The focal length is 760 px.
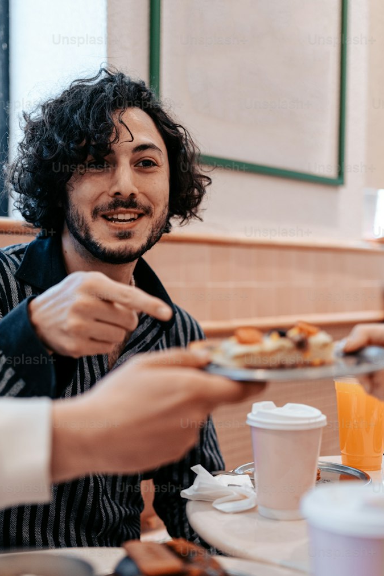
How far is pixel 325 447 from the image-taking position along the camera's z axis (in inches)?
136

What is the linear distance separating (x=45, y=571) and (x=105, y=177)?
1.26 metres

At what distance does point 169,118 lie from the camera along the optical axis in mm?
2156

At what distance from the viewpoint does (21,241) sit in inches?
93.1

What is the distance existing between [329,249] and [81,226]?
2.08m

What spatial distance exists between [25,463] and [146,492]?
1.95 m

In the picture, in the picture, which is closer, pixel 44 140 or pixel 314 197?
pixel 44 140

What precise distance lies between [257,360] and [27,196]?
48.7 inches

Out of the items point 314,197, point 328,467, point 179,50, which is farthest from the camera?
point 314,197

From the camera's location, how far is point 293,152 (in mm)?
3556

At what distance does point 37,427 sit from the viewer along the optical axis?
32.0 inches

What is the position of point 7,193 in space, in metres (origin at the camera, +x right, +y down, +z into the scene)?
(-0.62, -0.32, 2.57)

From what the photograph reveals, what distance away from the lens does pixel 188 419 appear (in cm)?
91

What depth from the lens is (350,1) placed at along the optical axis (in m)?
3.98

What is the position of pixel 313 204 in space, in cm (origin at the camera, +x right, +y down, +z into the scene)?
(59, -40, 369)

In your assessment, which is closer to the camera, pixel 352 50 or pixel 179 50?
pixel 179 50

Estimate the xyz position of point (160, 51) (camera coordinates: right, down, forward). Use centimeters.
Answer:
(-11, -86, 279)

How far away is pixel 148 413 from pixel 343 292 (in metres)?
3.05

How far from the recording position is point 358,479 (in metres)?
1.47

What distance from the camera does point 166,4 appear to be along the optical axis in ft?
9.26

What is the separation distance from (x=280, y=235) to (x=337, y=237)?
0.52 metres

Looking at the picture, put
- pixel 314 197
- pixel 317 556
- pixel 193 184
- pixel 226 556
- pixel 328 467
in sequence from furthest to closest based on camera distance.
pixel 314 197
pixel 193 184
pixel 328 467
pixel 226 556
pixel 317 556

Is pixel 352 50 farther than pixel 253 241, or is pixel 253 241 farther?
pixel 352 50
